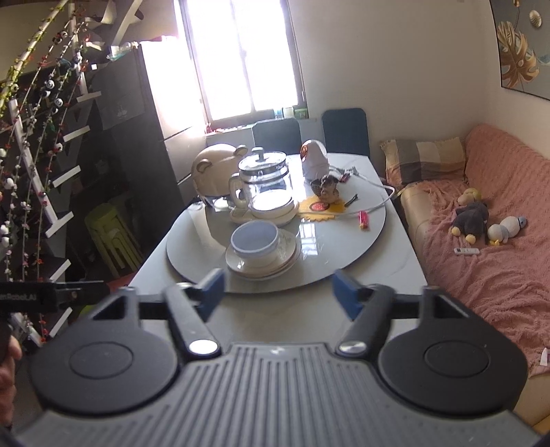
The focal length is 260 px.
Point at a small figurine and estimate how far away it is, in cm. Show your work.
Pixel: (329, 196)
Endpoints: (329, 174), (329, 204)
Apparent span = 204 - 174 = 30 px
Physical span ~ 10.5 cm
Distance = focal length * physical span / apparent span = 260 * 10.5 / 30 = 91.0 cm
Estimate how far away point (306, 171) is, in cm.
106.5
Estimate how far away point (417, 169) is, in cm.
169.4
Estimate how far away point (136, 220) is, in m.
2.093
